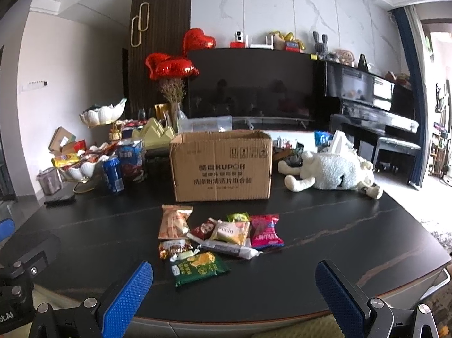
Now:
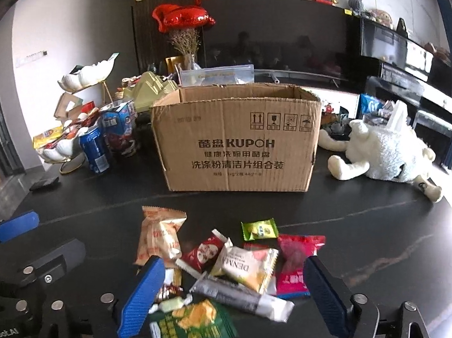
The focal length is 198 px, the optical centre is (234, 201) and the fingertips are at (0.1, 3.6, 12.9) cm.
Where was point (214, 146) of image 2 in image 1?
[208, 169]
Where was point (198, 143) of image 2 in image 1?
[199, 167]
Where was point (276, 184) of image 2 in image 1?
[248, 193]
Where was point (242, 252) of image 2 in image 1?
[228, 223]
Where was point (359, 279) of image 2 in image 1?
[307, 241]
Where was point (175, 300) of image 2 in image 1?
[189, 251]
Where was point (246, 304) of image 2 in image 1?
[233, 249]
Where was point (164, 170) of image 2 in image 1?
[174, 186]
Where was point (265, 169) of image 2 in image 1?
[240, 183]
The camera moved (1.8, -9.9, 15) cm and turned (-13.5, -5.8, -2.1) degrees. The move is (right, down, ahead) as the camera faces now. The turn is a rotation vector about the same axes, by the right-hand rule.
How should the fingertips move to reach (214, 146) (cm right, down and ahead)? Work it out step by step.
Same point in image 1: (208, 169)
Lens distortion: small
With the camera's turn undone = (208, 169) rotated by (13.5, 5.8, 2.1) degrees = (229, 118)
Disparity in y = 118 - 146 = -28 px
Pixels from centre = 118 - 201 = -83 px
Depth = (focal length * move down - pixels from centre * move ahead) / disparity = (198 * (-9.9) - (-83) * 15) / (-28) = (-1960.2 - (-1245)) / (-28) = -715.2 / (-28) = 25.5 cm
Right of the camera: about -2.6 cm
Down from the camera: about -7.2 cm
Offset = (right, down, depth) - fingertips = (-2.6, -7.2, 25.5) - (0.1, 3.6, 12.9) = (-2.7, -10.8, 12.6) cm
Would closing now pinch that exact spot? no
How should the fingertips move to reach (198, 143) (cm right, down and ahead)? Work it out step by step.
Same point in image 1: (199, 167)
Lens distortion: small
With the camera's turn undone = (199, 167) rotated by (13.5, 5.8, 2.1) degrees = (220, 116)
Disparity in y = 116 - 143 = -27 px
Pixels from centre = 116 - 201 = -85 px
Depth = (focal length * move down - pixels from centre * move ahead) / disparity = (198 * (-9.9) - (-85) * 15) / (-27) = (-1960.2 - (-1275)) / (-27) = -685.2 / (-27) = 25.4 cm
Right of the camera: about -4.7 cm
Down from the camera: about -7.8 cm
Offset = (right, down, depth) - fingertips = (-4.7, -7.8, 25.4) - (0.1, 3.6, 12.9) = (-4.8, -11.4, 12.5) cm
Would closing now pinch that exact spot? no
